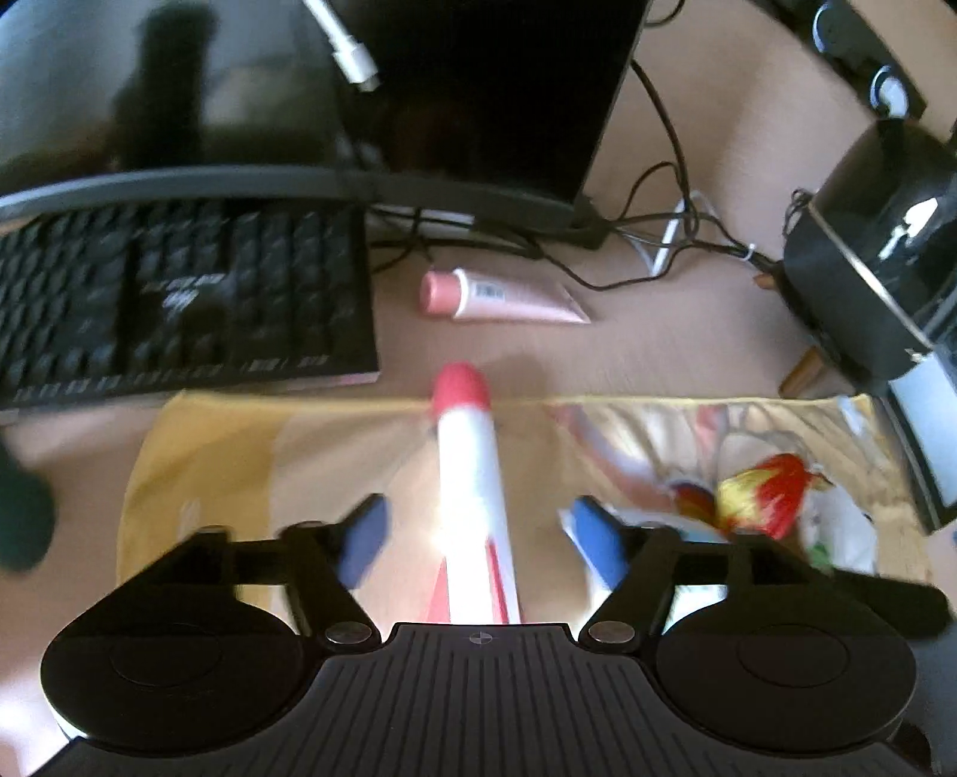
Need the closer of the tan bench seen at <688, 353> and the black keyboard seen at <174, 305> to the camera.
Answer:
The black keyboard.
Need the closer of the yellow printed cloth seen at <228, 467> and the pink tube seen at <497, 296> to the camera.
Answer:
The yellow printed cloth.
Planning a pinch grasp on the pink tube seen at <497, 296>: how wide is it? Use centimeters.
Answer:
3.0 centimeters.
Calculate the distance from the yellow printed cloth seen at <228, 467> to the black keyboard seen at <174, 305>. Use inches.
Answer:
3.7 inches.
